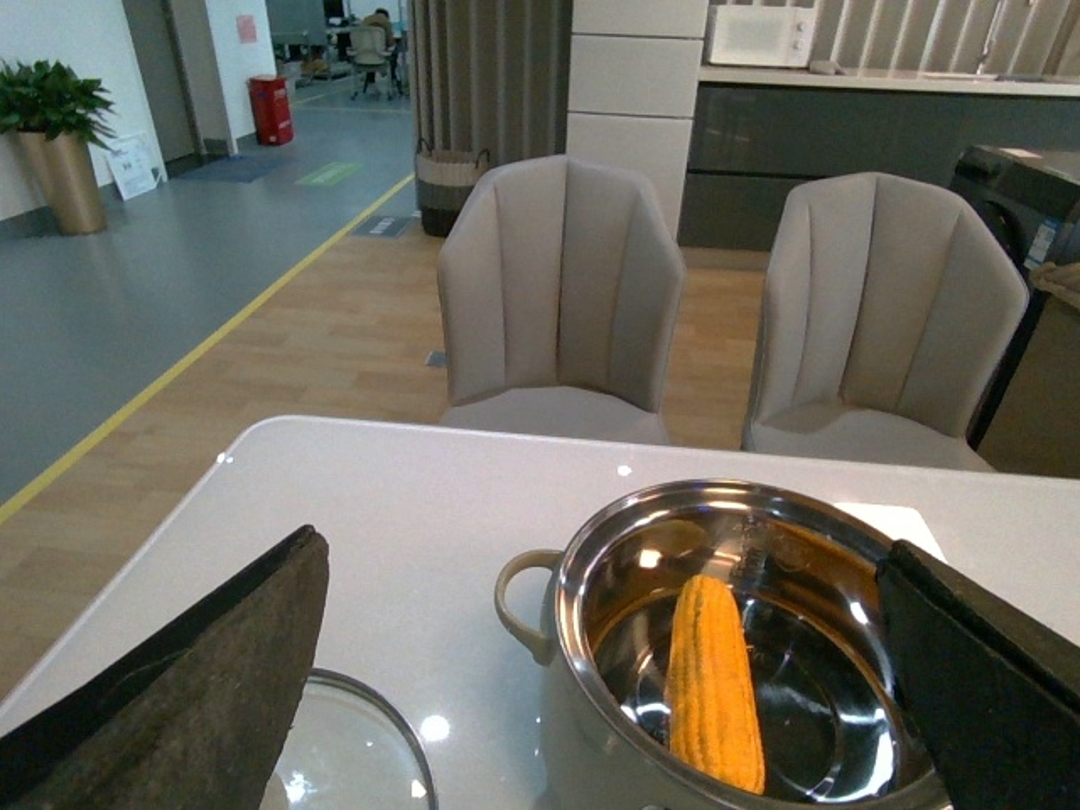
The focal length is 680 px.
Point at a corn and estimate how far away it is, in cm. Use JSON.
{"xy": [714, 738], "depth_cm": 35.4}
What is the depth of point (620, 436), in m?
1.306
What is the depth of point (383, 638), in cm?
53.2
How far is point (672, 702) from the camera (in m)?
0.392
